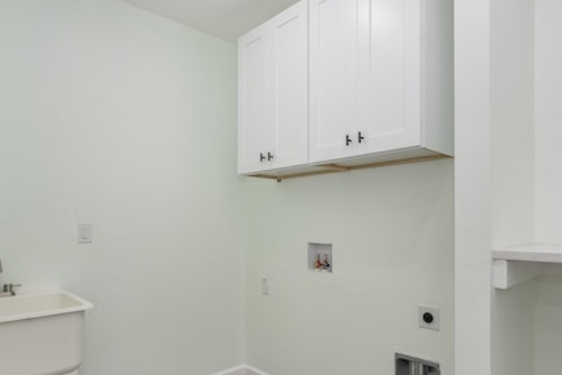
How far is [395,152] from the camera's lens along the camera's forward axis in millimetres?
1682

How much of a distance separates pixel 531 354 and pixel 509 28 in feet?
4.09

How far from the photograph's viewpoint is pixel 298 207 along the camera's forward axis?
2621mm

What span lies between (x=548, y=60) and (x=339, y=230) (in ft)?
4.46

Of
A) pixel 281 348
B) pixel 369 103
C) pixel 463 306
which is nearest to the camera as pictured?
pixel 463 306

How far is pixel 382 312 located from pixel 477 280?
0.97 m

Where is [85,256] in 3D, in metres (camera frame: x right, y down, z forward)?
(-1.14, 0.42, 2.42)

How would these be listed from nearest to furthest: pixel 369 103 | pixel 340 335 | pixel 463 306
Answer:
pixel 463 306
pixel 369 103
pixel 340 335

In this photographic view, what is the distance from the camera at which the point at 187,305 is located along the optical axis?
278 centimetres

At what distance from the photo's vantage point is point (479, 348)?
1114 millimetres

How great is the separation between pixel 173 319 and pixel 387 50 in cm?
219

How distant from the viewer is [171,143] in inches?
110

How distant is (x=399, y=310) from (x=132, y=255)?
1.72 metres

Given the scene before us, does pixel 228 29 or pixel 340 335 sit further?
pixel 228 29

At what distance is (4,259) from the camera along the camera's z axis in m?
2.17

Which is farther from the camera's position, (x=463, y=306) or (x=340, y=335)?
(x=340, y=335)

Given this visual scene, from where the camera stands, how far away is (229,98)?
10.2 feet

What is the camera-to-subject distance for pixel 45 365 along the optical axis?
1761mm

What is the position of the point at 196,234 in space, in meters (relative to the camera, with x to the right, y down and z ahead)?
(-0.60, 0.35, 2.86)

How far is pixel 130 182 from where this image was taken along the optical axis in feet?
8.58

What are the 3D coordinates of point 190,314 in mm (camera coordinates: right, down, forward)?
(-637, 915, 2779)

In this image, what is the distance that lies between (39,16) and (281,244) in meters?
1.92
